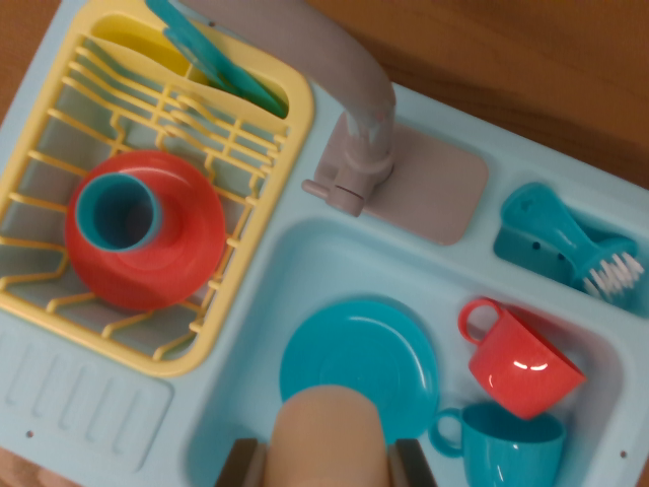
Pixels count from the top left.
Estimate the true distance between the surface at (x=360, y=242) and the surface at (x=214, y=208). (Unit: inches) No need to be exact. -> 4 inches.
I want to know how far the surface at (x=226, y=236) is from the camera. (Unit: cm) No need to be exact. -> 38 centimeters.
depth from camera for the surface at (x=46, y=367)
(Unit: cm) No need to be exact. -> 34 centimeters.
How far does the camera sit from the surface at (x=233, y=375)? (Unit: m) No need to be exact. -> 0.37 meters.
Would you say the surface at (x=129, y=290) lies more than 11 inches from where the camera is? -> Yes.
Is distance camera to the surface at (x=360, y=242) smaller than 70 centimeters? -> Yes.
